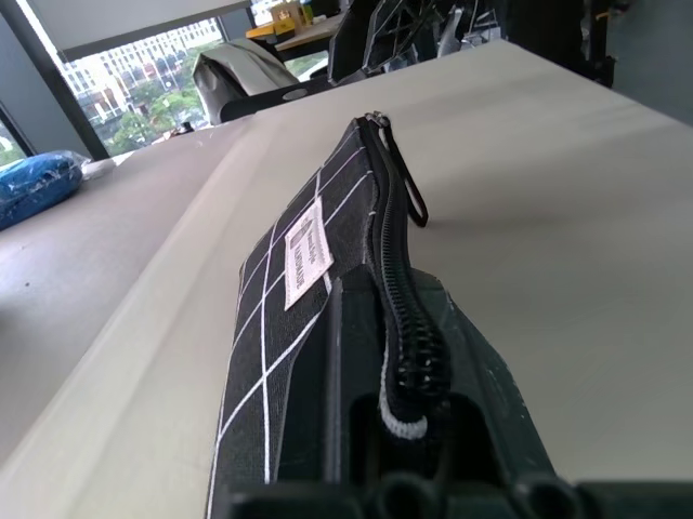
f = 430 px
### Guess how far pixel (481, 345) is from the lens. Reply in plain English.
Looks like 7.1 cm.

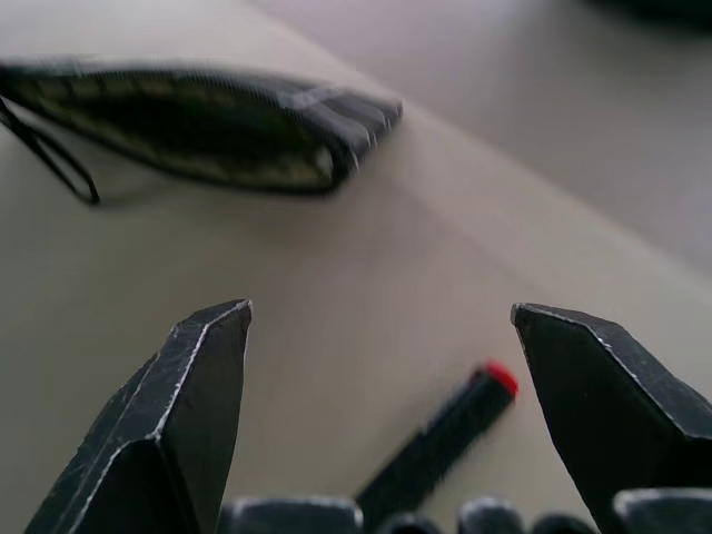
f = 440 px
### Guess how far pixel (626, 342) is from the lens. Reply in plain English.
Looks like 7.2 cm.

